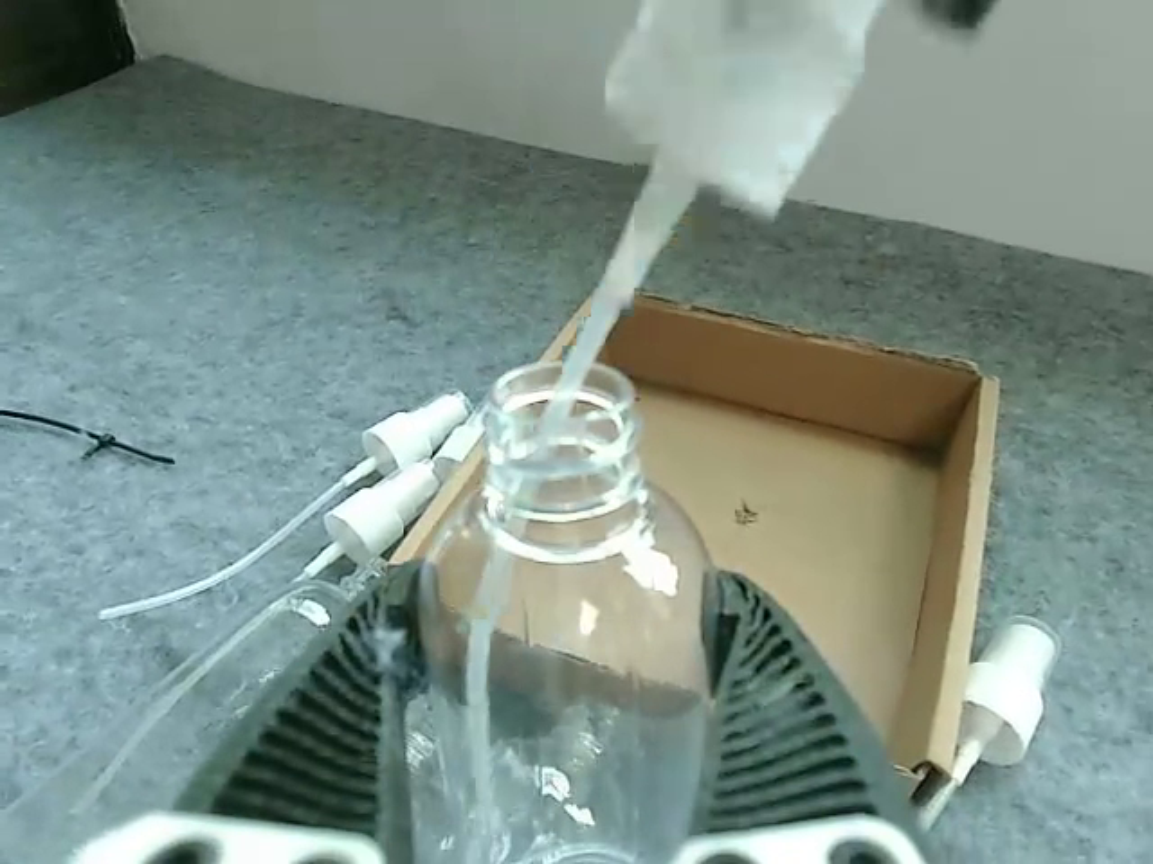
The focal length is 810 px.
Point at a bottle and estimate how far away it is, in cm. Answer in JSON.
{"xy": [570, 593], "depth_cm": 10.4}
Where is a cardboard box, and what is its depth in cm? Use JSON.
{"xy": [842, 490], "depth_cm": 30.0}
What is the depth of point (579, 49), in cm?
46.9
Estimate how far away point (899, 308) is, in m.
0.383
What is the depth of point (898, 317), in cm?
37.8
